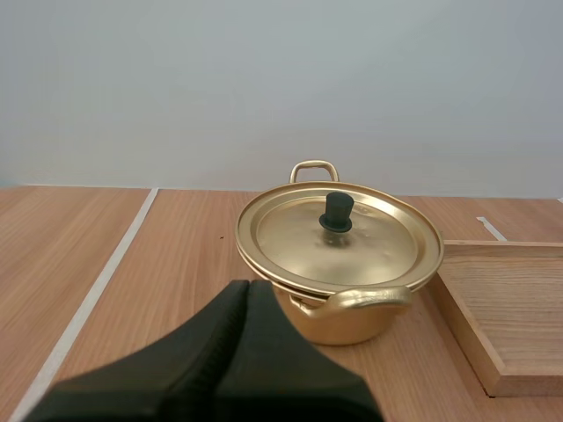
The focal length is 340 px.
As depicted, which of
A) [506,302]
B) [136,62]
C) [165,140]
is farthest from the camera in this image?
[165,140]

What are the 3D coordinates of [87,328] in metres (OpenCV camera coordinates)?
(-0.161, 0.099, 0.276)

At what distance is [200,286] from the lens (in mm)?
325

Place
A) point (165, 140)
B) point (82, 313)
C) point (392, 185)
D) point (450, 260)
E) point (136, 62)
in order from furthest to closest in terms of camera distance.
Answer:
point (392, 185)
point (165, 140)
point (136, 62)
point (450, 260)
point (82, 313)

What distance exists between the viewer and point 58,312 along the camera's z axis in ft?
0.95

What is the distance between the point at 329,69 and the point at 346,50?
2.8 centimetres

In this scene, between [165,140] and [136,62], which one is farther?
[165,140]

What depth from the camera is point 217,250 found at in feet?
1.23

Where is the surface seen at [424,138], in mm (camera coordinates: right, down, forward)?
(188, -92, 464)

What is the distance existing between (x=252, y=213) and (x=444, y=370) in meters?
0.20

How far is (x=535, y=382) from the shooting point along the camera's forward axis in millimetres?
236

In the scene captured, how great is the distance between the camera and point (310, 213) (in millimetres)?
310

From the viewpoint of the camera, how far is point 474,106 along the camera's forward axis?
1.458 ft

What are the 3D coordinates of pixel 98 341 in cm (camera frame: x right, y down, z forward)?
(-14.6, 10.6, 26.5)

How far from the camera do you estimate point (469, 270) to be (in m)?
0.35

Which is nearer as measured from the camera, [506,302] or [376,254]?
[376,254]

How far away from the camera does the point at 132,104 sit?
424 millimetres

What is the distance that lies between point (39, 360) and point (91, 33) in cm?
33.5

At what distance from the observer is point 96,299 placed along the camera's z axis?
11.95 inches

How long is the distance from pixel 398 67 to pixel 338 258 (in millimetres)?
279

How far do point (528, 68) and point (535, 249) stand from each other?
22.7 centimetres

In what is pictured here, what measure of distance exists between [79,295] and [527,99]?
1.846 ft

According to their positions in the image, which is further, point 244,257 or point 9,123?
point 9,123
